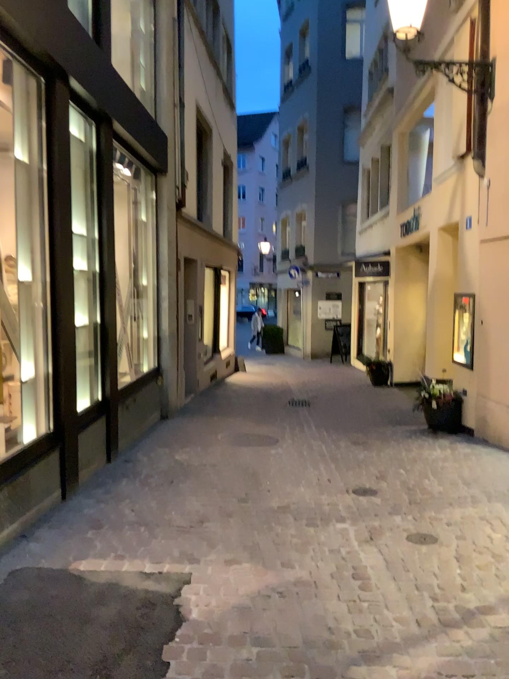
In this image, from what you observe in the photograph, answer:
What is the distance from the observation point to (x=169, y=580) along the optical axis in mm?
2846

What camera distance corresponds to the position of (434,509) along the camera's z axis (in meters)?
3.97

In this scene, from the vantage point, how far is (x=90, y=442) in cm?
480

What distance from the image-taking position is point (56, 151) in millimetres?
3893

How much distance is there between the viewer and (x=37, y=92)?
12.3 feet

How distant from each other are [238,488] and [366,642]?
6.97ft

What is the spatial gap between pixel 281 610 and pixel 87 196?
11.6ft

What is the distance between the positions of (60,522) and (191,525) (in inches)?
32.5

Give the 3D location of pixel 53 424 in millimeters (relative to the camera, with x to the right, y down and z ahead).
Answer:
(-1431, 659, 4012)

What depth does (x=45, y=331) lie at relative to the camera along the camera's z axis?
3.93 metres

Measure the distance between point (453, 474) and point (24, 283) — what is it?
11.7ft

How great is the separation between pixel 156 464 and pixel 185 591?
7.35 ft

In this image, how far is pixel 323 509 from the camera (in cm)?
396

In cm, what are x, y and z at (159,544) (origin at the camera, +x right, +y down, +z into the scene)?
(-56, 125, 331)

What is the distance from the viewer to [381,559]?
318cm

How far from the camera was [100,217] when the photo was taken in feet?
16.4

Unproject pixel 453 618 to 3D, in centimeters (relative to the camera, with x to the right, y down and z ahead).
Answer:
(91, 130, 256)
